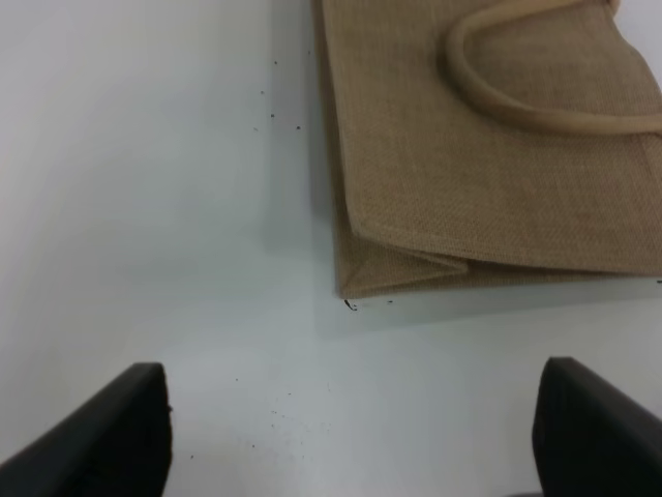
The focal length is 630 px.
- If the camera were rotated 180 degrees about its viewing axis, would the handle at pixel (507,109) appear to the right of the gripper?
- no
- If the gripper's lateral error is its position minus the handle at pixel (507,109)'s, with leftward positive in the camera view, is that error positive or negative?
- positive
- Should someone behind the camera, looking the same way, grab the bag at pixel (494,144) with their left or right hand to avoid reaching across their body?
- right
